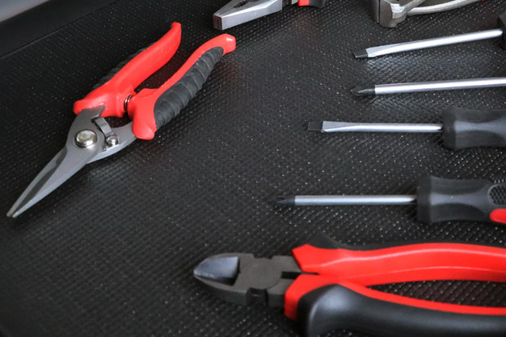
Measured along its longest side, the chrome shaft seen at (x=430, y=43) is about 0.092m.
The chrome shaft seen at (x=430, y=43) sits 0.627m from the camera.
The chrome shaft seen at (x=430, y=43) has a width of 0.005m.
